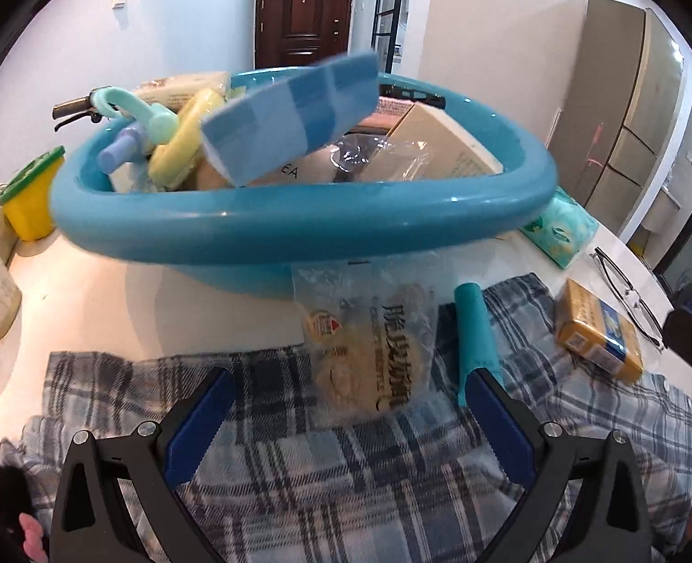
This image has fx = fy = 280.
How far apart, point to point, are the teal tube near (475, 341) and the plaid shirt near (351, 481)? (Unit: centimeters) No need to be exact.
9 cm
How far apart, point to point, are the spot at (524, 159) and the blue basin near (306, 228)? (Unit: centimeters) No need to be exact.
12 cm
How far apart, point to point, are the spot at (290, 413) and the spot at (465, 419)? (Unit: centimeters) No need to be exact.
8 cm
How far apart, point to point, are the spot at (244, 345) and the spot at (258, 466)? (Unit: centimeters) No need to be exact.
6 cm
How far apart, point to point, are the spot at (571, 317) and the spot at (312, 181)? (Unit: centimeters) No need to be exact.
16 cm
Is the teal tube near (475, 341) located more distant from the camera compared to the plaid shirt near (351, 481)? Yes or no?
yes
